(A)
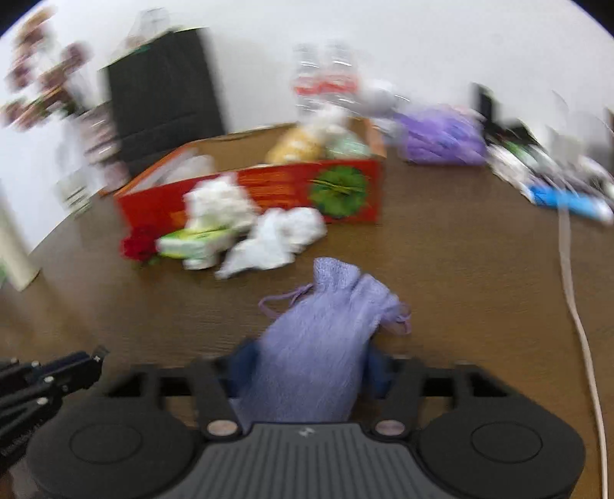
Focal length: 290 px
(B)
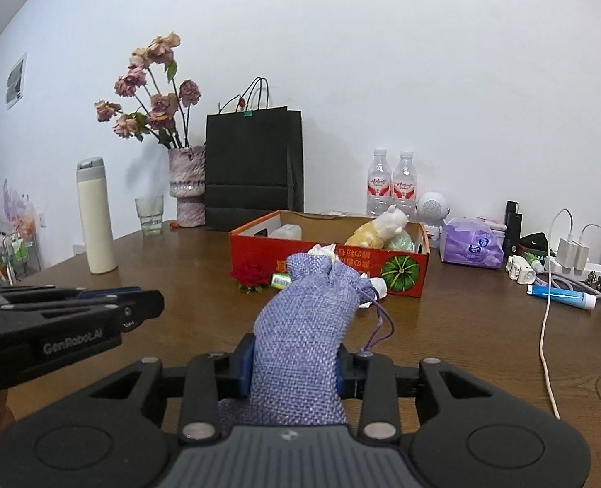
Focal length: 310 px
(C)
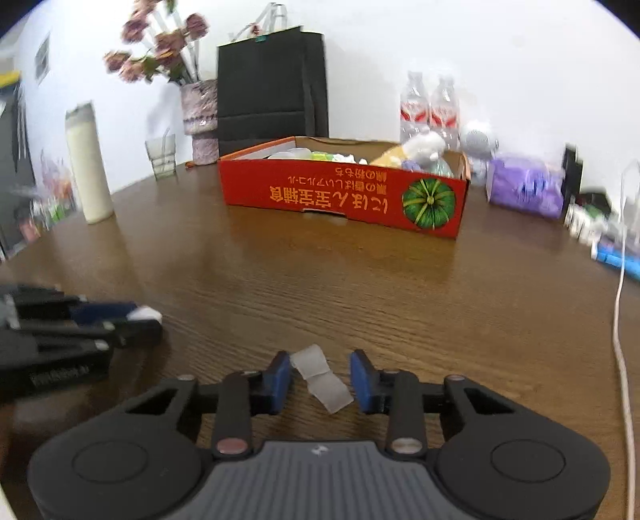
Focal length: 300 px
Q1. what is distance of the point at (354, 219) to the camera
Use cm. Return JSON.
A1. {"result_cm": 34.8}

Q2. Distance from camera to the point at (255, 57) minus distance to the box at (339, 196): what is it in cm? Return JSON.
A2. {"result_cm": 17.2}

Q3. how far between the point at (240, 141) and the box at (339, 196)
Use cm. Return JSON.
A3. {"result_cm": 44.6}

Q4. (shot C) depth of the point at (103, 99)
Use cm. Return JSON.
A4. {"result_cm": 86.1}

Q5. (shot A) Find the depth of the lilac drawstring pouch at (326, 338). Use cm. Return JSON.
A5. {"result_cm": 12.7}

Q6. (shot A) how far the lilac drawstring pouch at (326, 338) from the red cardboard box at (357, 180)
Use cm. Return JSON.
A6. {"result_cm": 17.8}

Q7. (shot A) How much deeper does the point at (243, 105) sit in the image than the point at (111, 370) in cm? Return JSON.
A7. {"result_cm": 37.2}

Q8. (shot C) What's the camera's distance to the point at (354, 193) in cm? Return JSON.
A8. {"result_cm": 32.8}

